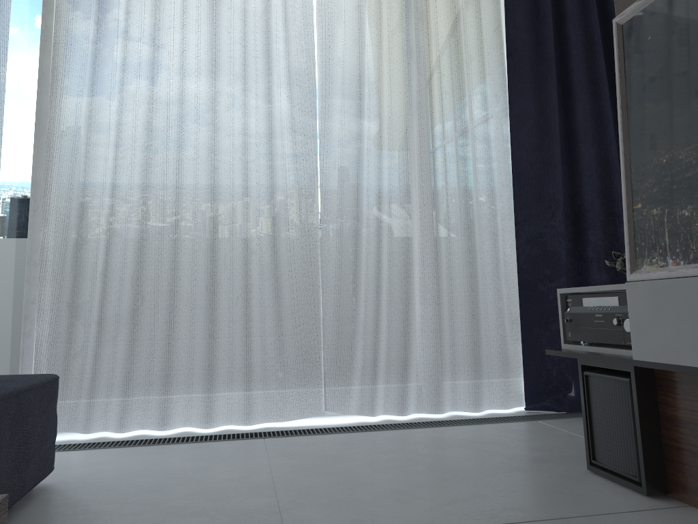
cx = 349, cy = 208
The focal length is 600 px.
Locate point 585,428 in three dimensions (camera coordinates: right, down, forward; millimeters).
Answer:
(655, 611, 1669)

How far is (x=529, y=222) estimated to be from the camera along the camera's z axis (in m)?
2.76

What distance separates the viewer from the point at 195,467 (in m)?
1.81

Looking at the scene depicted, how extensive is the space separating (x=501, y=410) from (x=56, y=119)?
2262 millimetres

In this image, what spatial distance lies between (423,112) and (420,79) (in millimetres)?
163

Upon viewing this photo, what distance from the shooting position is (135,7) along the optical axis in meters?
2.63

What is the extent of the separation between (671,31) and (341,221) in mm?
1541

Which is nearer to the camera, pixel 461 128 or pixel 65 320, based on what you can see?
pixel 65 320

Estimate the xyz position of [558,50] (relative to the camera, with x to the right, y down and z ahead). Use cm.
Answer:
(104, -78, 298)

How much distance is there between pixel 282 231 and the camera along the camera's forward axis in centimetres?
256

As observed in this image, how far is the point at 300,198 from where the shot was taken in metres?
2.60

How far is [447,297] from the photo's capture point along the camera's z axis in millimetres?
2674

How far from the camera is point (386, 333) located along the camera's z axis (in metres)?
2.60

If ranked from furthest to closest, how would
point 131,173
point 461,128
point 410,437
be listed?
point 461,128 → point 131,173 → point 410,437

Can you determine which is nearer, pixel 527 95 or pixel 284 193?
pixel 284 193

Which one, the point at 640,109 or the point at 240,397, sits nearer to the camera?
the point at 640,109

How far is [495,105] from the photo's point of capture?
9.44 feet

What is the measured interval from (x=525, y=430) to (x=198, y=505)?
1271mm

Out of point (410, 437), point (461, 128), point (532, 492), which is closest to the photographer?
point (532, 492)

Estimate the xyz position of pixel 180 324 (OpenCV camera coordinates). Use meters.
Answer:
(-0.68, 0.47, 2.43)

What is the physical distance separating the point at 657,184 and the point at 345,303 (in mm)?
1427

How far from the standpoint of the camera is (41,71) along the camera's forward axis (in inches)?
103

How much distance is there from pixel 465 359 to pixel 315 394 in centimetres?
66
